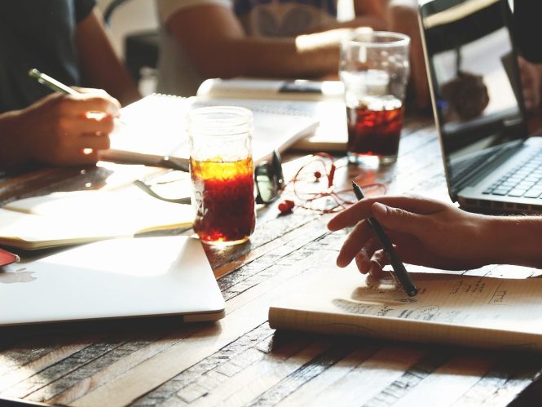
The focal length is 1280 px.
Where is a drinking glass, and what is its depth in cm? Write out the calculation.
Pixel: (222, 173)
Edge pixels: (218, 108), (225, 243)
Size in pixels = √((225 − 218)² + (243 − 108)²) = 135 px
True size ≈ 13.8 cm
Depth = focal length × true size / size in pixels = 1280 × 13.8 / 135 = 130.8 cm
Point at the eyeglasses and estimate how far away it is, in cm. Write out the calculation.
Pixel: (262, 183)
Edge pixels: (137, 186), (284, 178)
Size in pixels = √((284 − 137)² + (186 − 178)²) = 147 px
True size ≈ 16.6 cm
Depth = focal length × true size / size in pixels = 1280 × 16.6 / 147 = 144.5 cm
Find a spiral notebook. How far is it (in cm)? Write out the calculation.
Pixel: (169, 131)
Edge pixels: (111, 134), (316, 126)
Size in pixels = √((316 − 111)² + (134 − 126)²) = 205 px
True size ≈ 26.5 cm
Depth = focal length × true size / size in pixels = 1280 × 26.5 / 205 = 165.5 cm
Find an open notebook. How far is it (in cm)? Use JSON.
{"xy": [433, 309], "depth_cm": 111.7}
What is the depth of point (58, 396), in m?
1.029
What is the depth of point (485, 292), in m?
1.148
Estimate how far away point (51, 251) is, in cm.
127.0
